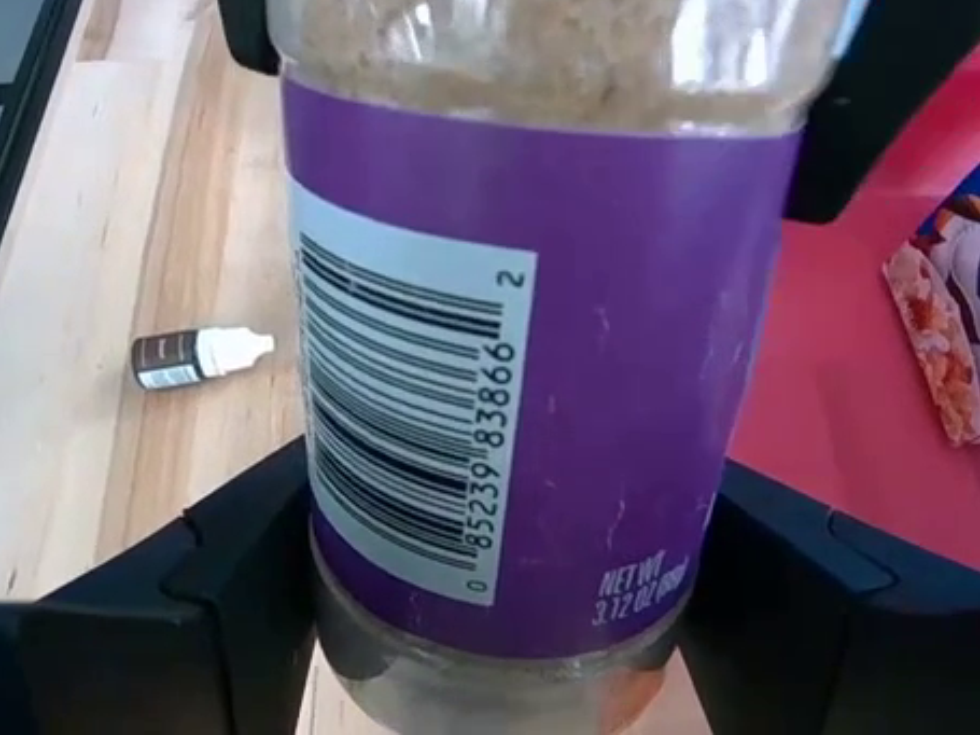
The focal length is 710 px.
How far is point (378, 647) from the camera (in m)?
0.07
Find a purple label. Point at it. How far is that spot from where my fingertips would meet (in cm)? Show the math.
Where the fingertips would meet: at (503, 462), depth ≈ 10.9 cm
Purple label: at (535, 261), depth ≈ 4.8 cm
Ahead = object depth - fingertip depth = 4.8 - 10.9 = -6.1 cm
Right of the fingertips ≈ -0.4 cm
Down from the fingertips ≈ -2.4 cm
Distance = √(ahead² + right² + down²) = √((-6.1)² + (-0.4)² + (-2.4)²) = 6.6 cm
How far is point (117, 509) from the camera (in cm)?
23.9
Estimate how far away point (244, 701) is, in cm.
6.8
